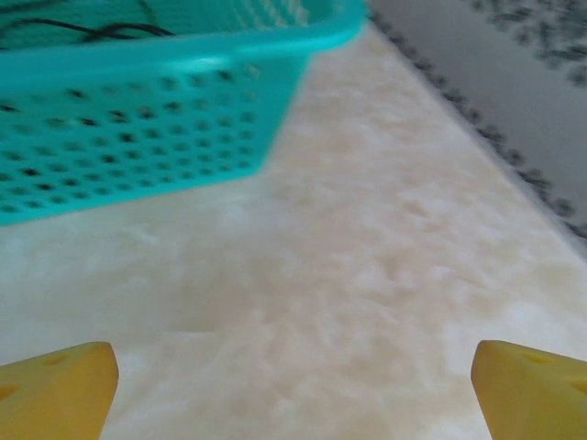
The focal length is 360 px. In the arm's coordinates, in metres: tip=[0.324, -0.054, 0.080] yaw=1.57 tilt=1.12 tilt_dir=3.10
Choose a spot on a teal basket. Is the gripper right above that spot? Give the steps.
Teal basket: pixel (113, 121)
Spot straight below the gripper: (283, 415)
Error right in the image ≈ -0.071 m
Error up in the image ≈ 0.090 m
Image right, in the arm's axes = (cos(yaw), sin(yaw)) = (cos(1.57), sin(1.57)) = (0.001, 1.000)
Image up, in the arm's axes = (-sin(yaw), cos(yaw)) = (-1.000, 0.001)
Move = error right × image right + error up × image up = -0.071 × (0.001, 1.000) + 0.090 × (-1.000, 0.001) = (-0.090, -0.071) m
Target = tip + move = (0.324, -0.054) + (-0.090, -0.071) = (0.234, -0.125) m
Distance to move = √((-0.090)² + (-0.071)²) = 0.115 m
Lined up (within 0.02 m)? 0.115 ≥ 0.02, so no
